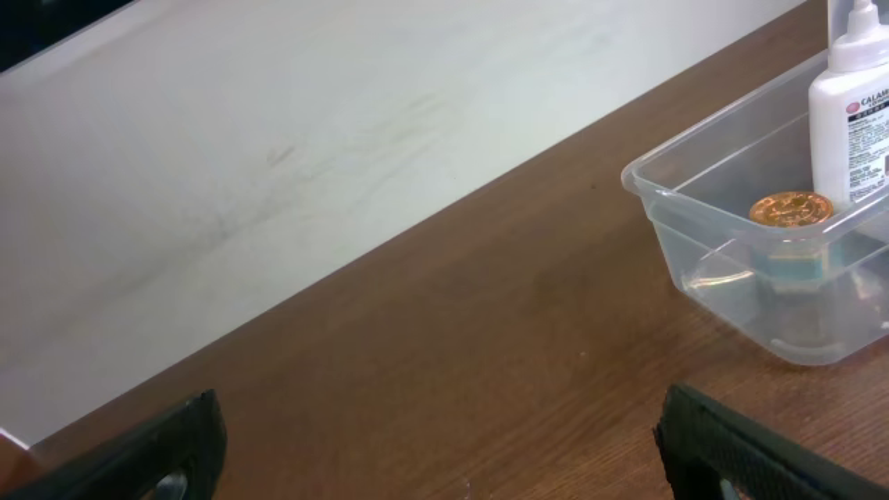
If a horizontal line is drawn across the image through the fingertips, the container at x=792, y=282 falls above it.
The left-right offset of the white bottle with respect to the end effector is 235 mm right.
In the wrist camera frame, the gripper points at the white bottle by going up.
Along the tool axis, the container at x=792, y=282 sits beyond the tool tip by 113 mm.
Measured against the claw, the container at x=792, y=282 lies right.
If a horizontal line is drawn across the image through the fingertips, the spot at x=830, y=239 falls above it.
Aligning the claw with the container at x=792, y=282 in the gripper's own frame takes 165 mm right and 34 mm down.
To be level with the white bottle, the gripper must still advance 204 mm.
